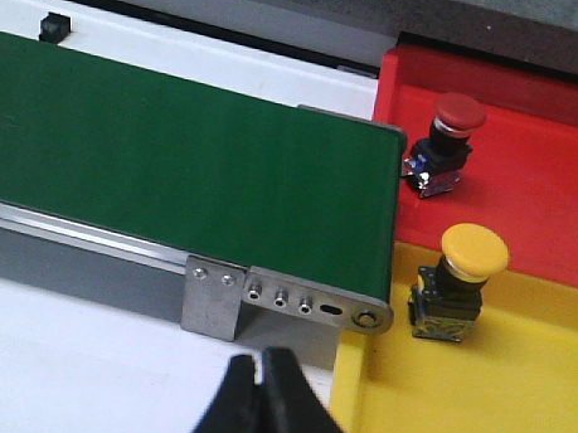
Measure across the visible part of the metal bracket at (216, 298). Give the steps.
True span ~ 3.3 cm
Edge pixels: (184, 292), (241, 303)
Span in the image = sqrt((241 - 184)**2 + (303 - 292)**2) = 58 px
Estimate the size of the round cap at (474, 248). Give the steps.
True span ~ 3.5 cm
Edge pixels: (460, 224), (489, 274)
Span in the image = sqrt((489 - 460)**2 + (274 - 224)**2) = 58 px
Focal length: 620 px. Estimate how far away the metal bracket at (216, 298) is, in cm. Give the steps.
Distance from the camera = focal length * true span / span in the image = 620 * 3.3 / 58 = 35.3 cm
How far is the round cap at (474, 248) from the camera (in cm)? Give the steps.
Distance from the camera = focal length * true span / span in the image = 620 * 3.5 / 58 = 37.4 cm
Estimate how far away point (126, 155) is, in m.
0.374
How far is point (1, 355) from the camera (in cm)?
35.2
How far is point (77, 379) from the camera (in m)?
0.348
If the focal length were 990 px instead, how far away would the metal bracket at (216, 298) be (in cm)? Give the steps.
Distance from the camera = focal length * true span / span in the image = 990 * 3.3 / 58 = 56.3 cm
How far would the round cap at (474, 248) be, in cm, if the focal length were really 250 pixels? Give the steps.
Distance from the camera = focal length * true span / span in the image = 250 * 3.5 / 58 = 15.1 cm
